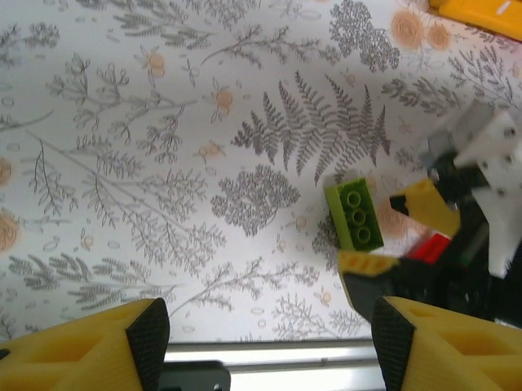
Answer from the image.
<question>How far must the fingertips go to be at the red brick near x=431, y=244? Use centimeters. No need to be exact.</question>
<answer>roughly 27 centimeters</answer>
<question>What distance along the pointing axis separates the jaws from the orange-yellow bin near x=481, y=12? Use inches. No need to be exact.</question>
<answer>roughly 11 inches</answer>
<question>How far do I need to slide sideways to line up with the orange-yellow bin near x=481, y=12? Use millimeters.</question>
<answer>213 millimeters right</answer>
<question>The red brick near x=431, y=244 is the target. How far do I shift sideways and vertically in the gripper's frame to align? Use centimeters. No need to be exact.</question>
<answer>16 centimeters right, then 10 centimeters down</answer>
